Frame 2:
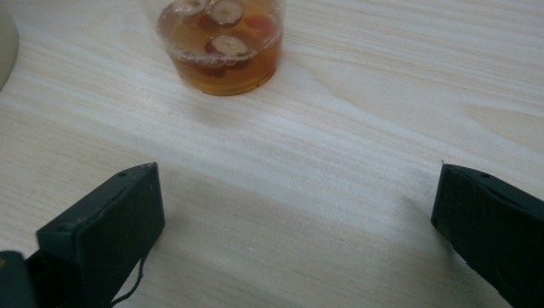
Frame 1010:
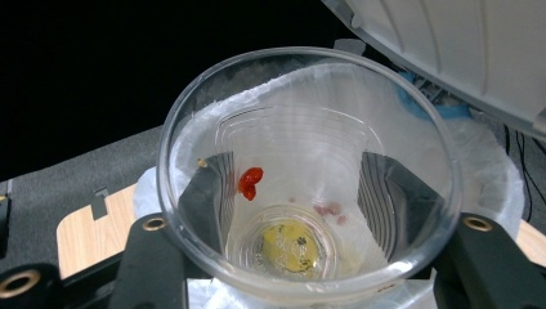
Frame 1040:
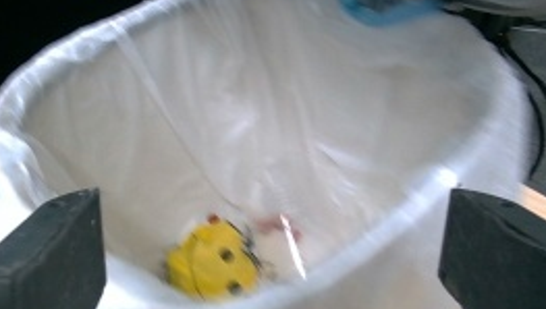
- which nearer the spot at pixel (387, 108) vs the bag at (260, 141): spot at pixel (387, 108)
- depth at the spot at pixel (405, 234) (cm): 14.5
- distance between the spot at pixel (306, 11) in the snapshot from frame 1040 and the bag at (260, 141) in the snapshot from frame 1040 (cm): 11.5
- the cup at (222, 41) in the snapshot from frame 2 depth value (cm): 10.3
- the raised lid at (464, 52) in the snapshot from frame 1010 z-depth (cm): 15.7
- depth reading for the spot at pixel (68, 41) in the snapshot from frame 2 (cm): 13.8
